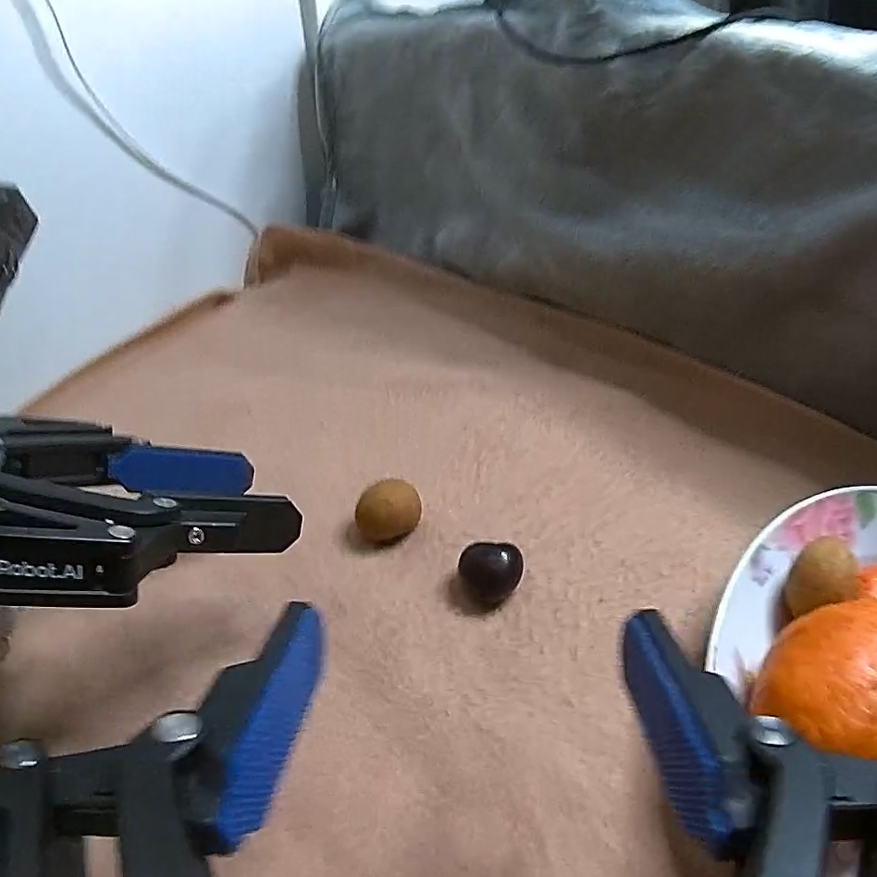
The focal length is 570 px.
### Find the true width of the longan @ (387, 511). Report lengths in millimeters.
27

### Which of the two, the longan @ (387, 511) or the blanket @ (463, 811), is further from the camera?
longan

### Is the cherry @ (489, 574)'s width bigger than 40 millimeters?
no

